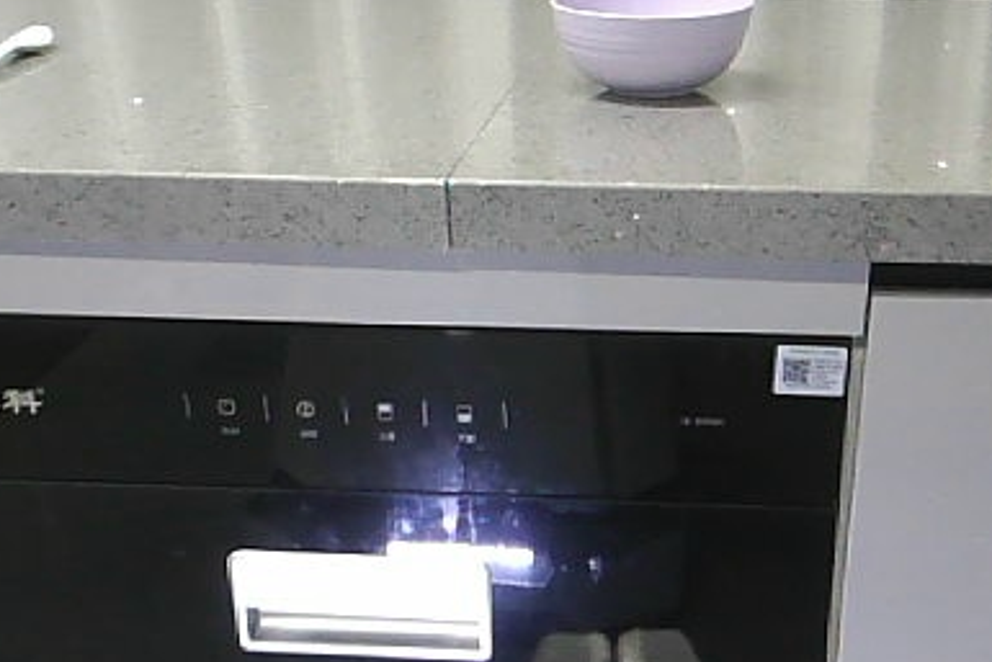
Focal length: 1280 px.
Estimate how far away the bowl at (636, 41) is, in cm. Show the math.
Physical size: about 11.6 cm
Endpoints: (562, 41), (740, 41)
Size in the image = 740 - 562 = 178 px
Depth = focal length * physical size / size in the image = 1280 * 11.6 / 178 = 83.4 cm
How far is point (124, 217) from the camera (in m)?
0.698
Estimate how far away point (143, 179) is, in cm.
68.9
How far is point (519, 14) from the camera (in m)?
1.172
